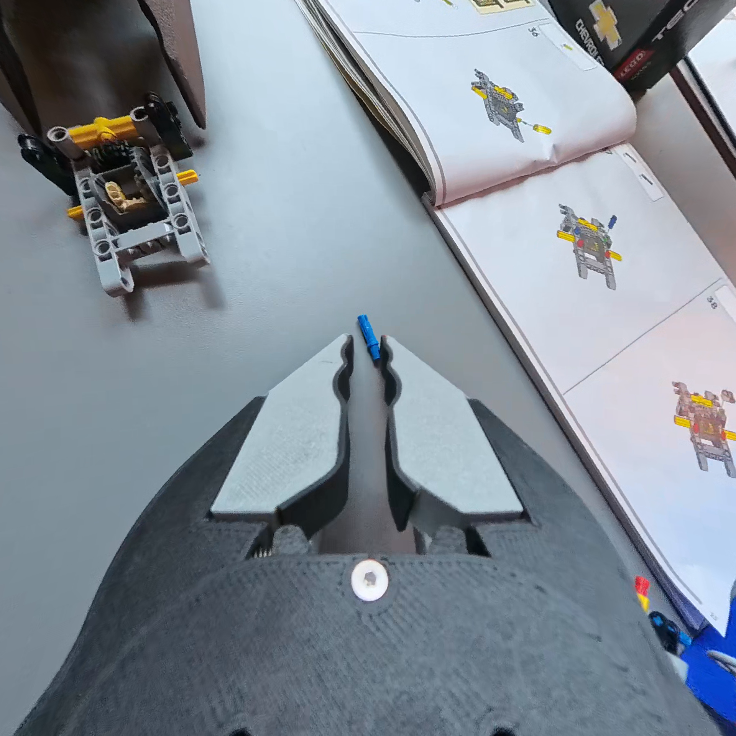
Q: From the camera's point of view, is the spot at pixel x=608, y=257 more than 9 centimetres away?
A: yes
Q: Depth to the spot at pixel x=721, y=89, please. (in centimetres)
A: 29
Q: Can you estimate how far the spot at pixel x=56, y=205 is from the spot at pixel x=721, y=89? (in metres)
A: 0.53
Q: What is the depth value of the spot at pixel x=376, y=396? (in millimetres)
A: 150
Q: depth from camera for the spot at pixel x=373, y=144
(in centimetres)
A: 19
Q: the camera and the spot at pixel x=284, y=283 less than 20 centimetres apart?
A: yes
